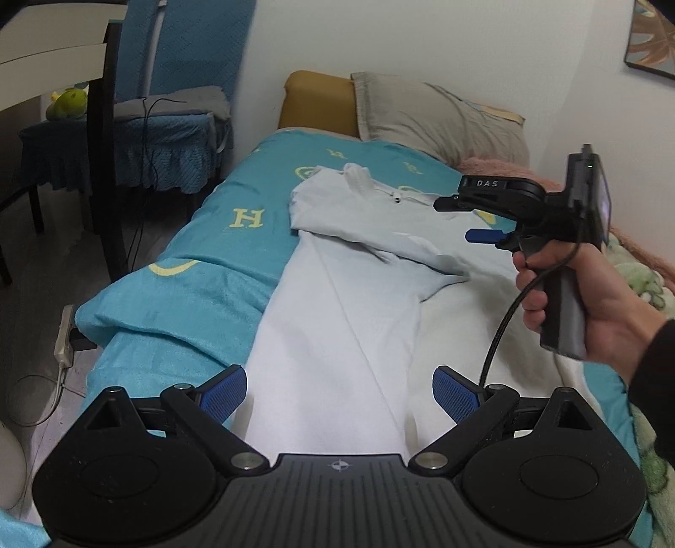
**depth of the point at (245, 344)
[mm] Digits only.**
222

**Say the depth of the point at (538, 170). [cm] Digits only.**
114.4

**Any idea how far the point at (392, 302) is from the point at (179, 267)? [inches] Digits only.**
7.9

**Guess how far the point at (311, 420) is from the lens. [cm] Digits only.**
17.9

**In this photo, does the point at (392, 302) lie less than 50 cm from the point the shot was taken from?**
yes

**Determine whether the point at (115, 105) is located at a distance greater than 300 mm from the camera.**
yes

